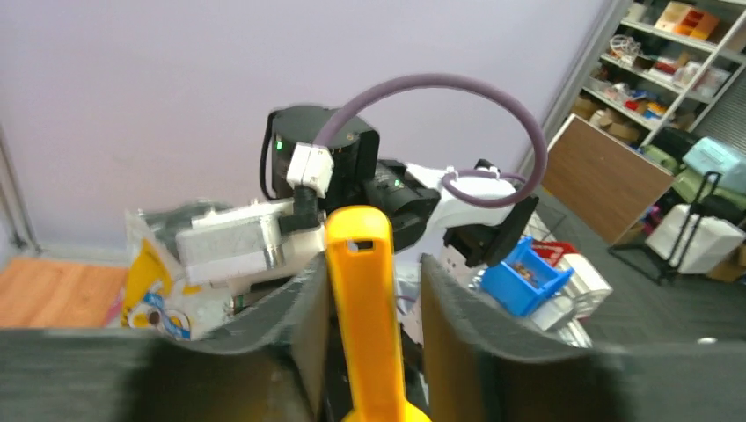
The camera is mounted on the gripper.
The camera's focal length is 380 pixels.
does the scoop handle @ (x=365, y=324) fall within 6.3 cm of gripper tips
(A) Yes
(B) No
(A) Yes
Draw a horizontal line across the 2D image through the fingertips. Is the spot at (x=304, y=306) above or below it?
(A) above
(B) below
(B) below
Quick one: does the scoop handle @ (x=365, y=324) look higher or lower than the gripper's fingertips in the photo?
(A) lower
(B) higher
(A) lower
